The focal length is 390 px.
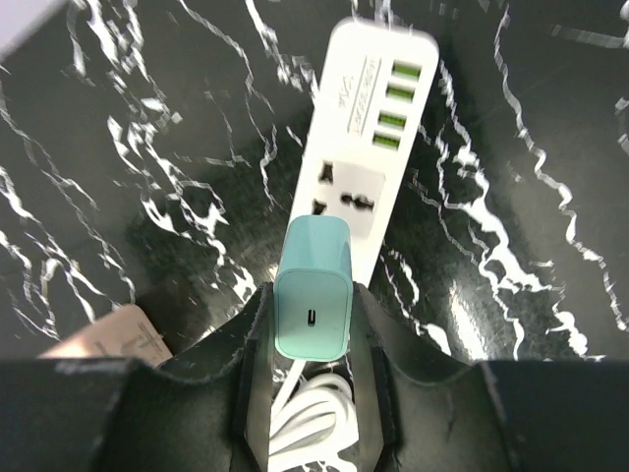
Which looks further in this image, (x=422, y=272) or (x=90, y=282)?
(x=90, y=282)

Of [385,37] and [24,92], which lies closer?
[385,37]

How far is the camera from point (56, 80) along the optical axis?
0.783 feet

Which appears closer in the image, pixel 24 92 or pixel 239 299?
pixel 239 299

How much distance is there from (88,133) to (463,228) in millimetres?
238

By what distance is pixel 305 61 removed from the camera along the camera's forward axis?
0.204m

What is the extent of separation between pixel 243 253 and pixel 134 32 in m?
0.143

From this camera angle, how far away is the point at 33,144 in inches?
10.08

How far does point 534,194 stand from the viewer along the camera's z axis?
199 millimetres

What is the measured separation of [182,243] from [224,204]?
43 mm

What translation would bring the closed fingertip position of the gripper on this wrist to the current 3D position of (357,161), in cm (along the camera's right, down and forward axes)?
(2.0, -5.7, 3.4)

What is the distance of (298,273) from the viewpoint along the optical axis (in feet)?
0.420

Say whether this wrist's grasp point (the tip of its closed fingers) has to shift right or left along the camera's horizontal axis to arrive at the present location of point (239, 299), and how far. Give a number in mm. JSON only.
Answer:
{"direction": "left", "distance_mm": 23}

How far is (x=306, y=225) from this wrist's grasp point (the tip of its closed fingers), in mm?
25

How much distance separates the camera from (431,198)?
21.1 cm

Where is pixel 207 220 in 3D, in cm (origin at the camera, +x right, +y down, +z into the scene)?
(-7.0, -1.2, 24.4)

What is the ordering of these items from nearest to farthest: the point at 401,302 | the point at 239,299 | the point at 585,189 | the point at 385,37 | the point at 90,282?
the point at 239,299
the point at 385,37
the point at 585,189
the point at 401,302
the point at 90,282

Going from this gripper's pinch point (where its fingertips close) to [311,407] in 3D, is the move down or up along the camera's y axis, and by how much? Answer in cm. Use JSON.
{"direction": "down", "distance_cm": 8.5}

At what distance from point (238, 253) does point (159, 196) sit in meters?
0.063

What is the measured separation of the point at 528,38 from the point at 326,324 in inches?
6.45

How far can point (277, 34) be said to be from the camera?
0.667 ft

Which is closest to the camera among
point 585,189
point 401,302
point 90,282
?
point 585,189

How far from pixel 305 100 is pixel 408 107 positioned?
0.063 metres

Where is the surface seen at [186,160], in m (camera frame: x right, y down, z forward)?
(-0.081, -0.049, 0.236)

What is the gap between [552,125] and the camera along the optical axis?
0.617 feet

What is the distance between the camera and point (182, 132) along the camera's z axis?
0.756ft

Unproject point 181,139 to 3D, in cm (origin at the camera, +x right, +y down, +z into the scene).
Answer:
(-8.3, -6.1, 23.2)
